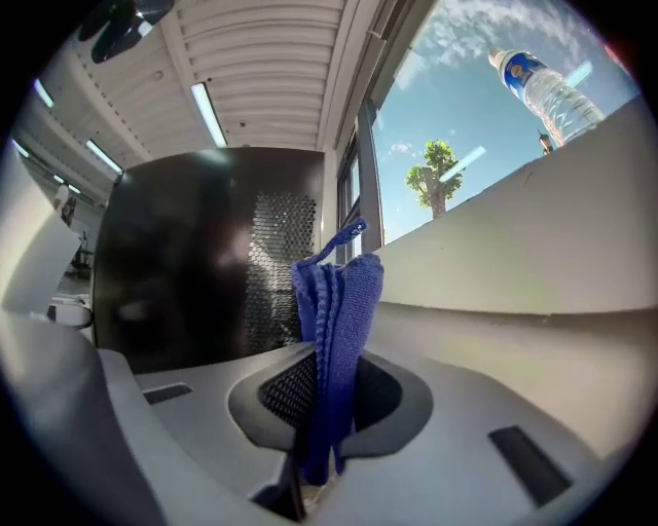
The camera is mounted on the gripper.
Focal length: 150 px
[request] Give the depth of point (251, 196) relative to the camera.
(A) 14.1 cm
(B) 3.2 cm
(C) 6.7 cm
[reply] (A) 14.1 cm
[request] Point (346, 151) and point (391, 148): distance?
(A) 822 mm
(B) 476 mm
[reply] (A) 822 mm
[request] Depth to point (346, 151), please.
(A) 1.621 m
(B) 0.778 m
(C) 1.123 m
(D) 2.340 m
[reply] (A) 1.621 m
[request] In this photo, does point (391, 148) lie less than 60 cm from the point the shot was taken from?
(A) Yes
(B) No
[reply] (B) No
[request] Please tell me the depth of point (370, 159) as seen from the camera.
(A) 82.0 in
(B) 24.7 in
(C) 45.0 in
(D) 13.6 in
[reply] (C) 45.0 in
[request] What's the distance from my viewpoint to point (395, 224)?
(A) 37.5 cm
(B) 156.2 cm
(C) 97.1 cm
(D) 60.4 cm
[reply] (C) 97.1 cm
